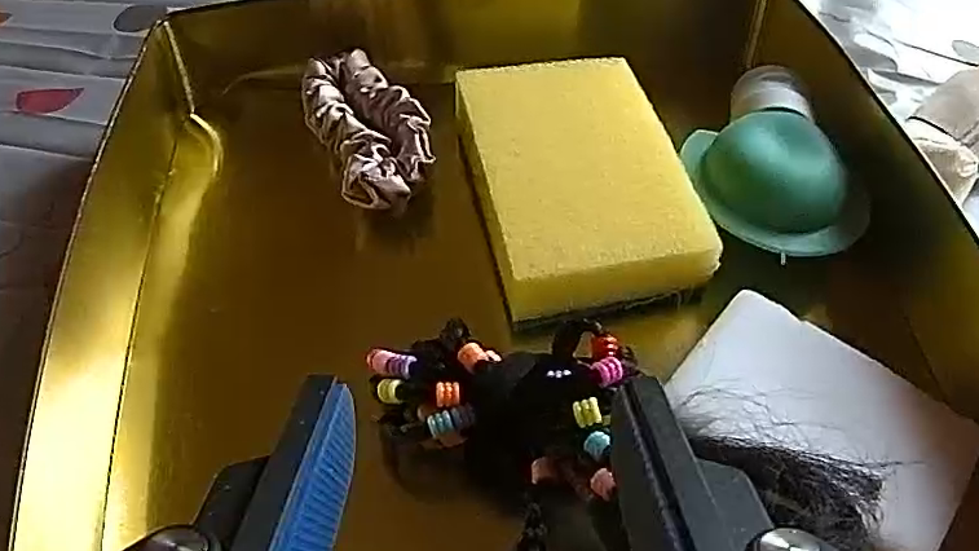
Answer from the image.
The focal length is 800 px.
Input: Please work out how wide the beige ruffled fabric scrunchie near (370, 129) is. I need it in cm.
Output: around 4.0cm
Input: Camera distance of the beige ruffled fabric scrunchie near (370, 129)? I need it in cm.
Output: around 31.0cm
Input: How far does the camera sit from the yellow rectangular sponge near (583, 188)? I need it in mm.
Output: around 259mm
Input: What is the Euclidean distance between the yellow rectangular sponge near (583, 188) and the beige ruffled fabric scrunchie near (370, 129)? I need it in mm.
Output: around 95mm
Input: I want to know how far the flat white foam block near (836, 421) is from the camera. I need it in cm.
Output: around 20.9cm
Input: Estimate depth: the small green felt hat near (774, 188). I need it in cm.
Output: around 26.0cm
